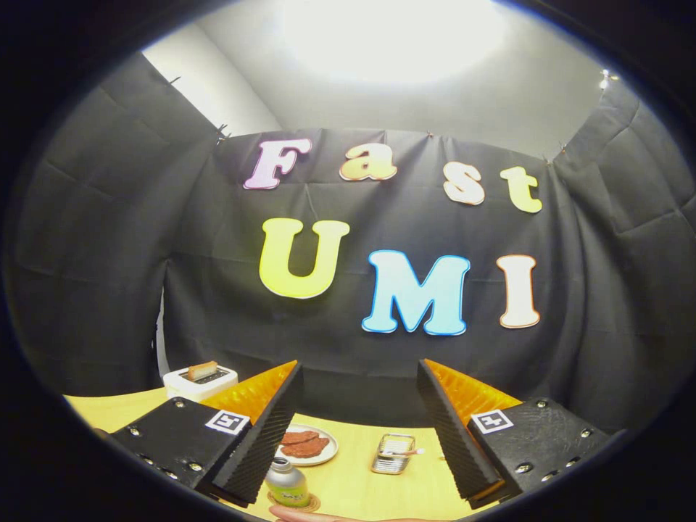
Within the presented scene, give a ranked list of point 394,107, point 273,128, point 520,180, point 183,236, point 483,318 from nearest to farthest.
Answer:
point 483,318 → point 520,180 → point 183,236 → point 394,107 → point 273,128

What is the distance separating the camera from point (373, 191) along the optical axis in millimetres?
864

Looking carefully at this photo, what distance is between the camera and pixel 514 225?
2.436 ft

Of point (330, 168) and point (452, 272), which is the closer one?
point (452, 272)

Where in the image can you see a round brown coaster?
(312, 503)

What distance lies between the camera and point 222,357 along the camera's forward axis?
0.76m

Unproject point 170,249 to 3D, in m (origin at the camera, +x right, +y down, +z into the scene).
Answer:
(-0.908, -0.077, 0.961)

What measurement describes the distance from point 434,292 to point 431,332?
0.479 ft

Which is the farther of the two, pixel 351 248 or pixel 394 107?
pixel 394 107

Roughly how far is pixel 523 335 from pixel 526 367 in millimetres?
138

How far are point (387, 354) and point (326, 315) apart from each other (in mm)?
242

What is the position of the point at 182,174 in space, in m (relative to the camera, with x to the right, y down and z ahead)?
(-0.920, -0.556, 0.990)

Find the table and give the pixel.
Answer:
(356, 486)

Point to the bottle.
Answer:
(287, 483)

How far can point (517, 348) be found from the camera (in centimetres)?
59.6

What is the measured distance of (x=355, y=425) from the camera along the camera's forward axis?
1.889ft

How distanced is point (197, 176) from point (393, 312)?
1.32 m

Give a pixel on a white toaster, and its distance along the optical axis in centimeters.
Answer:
(199,381), 43.2 centimeters

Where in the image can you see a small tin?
(387, 457)

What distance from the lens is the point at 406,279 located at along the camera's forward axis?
73.8 cm

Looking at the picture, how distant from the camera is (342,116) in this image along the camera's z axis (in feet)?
6.99

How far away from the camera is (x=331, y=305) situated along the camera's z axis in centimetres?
75.2
